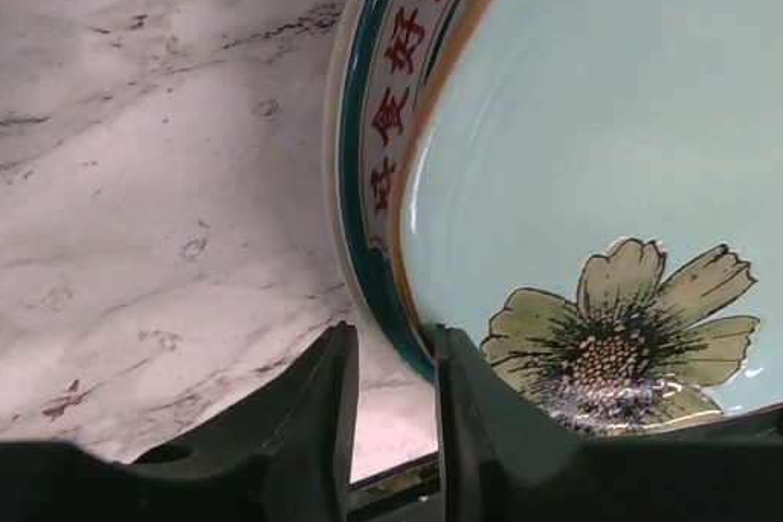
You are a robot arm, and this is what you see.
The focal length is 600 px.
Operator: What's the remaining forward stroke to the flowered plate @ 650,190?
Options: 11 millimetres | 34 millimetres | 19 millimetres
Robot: 34 millimetres
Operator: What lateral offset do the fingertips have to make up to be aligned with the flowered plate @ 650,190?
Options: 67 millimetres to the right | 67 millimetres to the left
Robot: 67 millimetres to the right
